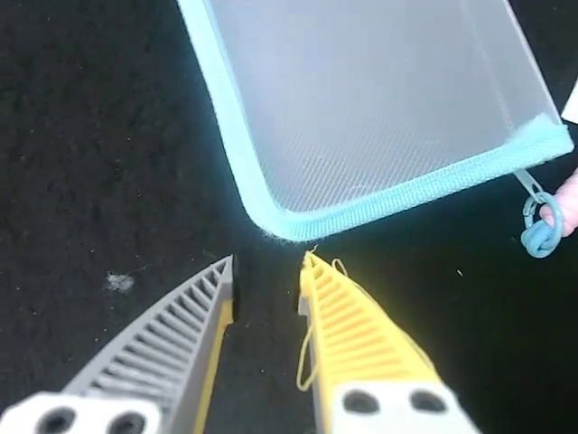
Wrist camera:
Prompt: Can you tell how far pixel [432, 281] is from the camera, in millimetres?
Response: 189 millimetres

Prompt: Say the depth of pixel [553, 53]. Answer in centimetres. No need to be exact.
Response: 20 centimetres

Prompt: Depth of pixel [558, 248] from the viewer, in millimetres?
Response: 178 millimetres

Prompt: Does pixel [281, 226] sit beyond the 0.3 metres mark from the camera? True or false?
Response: false

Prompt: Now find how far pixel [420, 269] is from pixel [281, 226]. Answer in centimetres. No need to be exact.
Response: 7 centimetres

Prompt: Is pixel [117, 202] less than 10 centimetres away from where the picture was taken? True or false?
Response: false

